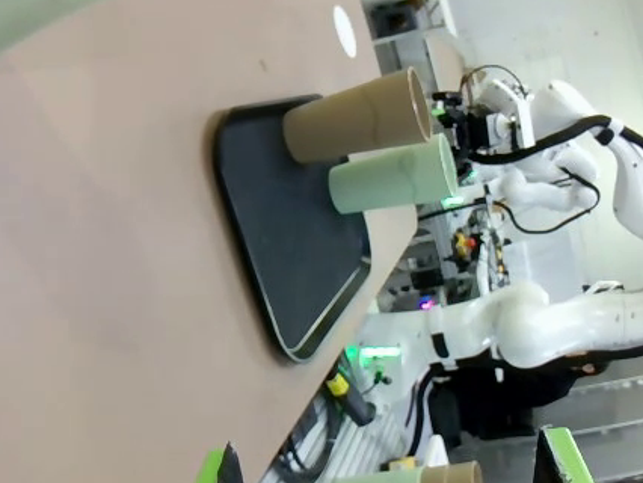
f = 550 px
<question>i need the depth for the point at (172, 328)</question>
<answer>approximately 15.5 inches</answer>
<question>Farther one, the point at (224, 49) or the point at (479, 427)?</question>
<answer>the point at (479, 427)</answer>
<question>Please tell me the depth of the point at (397, 6) as seen from the camera.</question>
<answer>approximately 161.0 inches</answer>
<question>Could you figure out which of the point at (326, 323) and the point at (6, 251) is farther away?</question>
<answer>the point at (326, 323)</answer>
<question>Estimate the distance from the camera to the point at (387, 17).</question>
<answer>approximately 163.3 inches</answer>
<question>Estimate the distance that separates the point at (172, 328) and the point at (224, 49).</question>
<answer>approximately 11.7 inches</answer>
